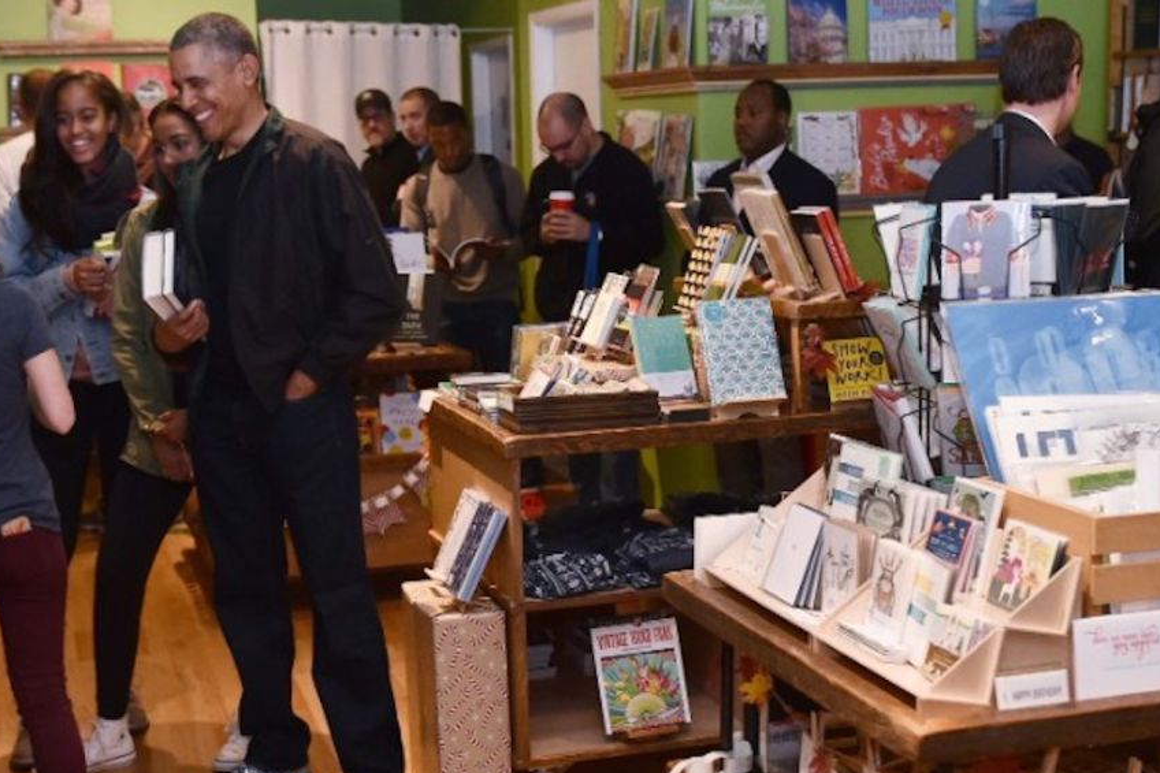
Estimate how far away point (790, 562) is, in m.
2.742
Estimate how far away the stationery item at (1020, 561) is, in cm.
237.5
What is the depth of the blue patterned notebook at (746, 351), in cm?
385.5
